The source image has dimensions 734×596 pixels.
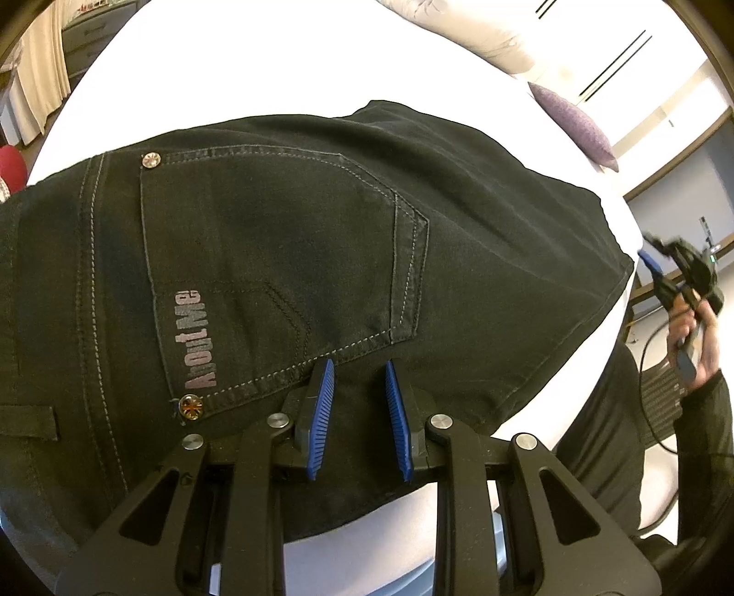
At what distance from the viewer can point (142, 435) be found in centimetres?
7.4

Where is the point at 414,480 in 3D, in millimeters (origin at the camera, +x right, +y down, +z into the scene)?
(14, 49, 64)

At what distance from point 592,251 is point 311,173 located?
0.33m

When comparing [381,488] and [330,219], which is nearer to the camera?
[381,488]

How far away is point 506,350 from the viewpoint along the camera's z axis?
0.547 ft

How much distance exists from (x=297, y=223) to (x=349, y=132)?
0.10 metres

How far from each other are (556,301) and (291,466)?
23.1cm

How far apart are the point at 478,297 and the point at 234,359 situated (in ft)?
0.47

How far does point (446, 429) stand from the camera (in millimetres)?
75

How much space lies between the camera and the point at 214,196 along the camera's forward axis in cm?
11.9

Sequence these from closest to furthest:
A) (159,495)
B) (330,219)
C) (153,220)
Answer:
(159,495)
(153,220)
(330,219)

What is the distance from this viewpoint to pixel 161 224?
0.337 feet

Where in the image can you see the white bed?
[239, 60]

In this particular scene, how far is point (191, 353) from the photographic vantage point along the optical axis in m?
0.09

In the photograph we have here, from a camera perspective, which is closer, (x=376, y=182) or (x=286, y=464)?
(x=286, y=464)

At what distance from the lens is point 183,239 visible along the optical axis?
0.11 m

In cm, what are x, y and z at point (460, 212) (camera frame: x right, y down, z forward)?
(7.6, -6.6, 19.9)

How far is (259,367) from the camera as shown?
0.11 meters
